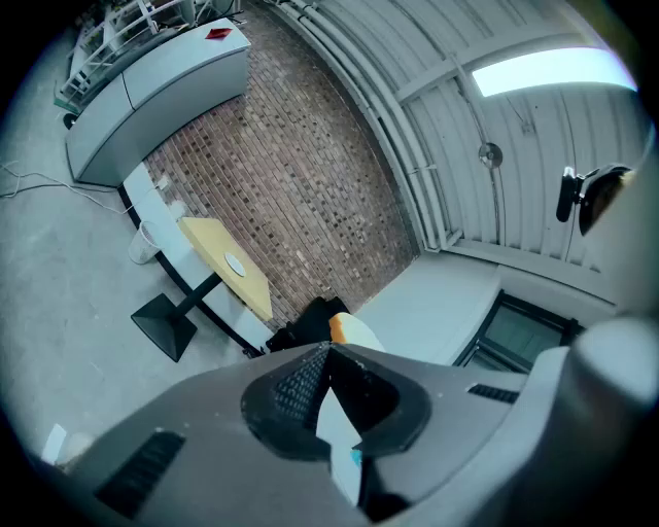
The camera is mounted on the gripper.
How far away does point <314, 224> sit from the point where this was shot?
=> 1.51 m.
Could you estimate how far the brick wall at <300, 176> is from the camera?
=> 1.35 m.
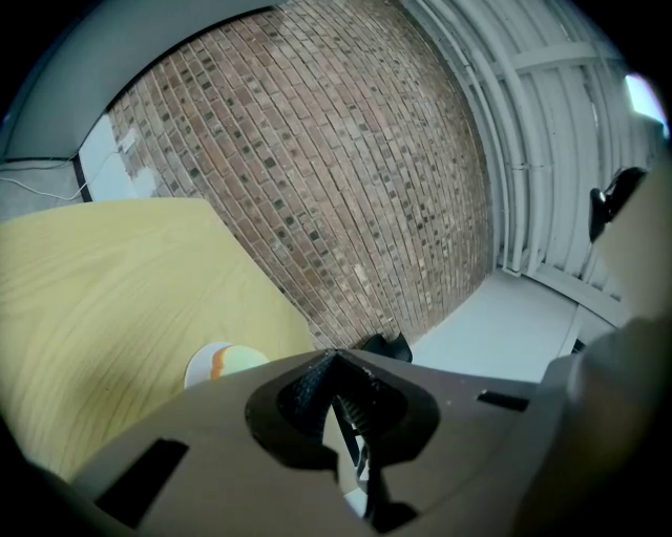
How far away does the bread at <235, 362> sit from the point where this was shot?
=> 0.20 m.
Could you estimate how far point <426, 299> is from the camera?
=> 1.18 m.
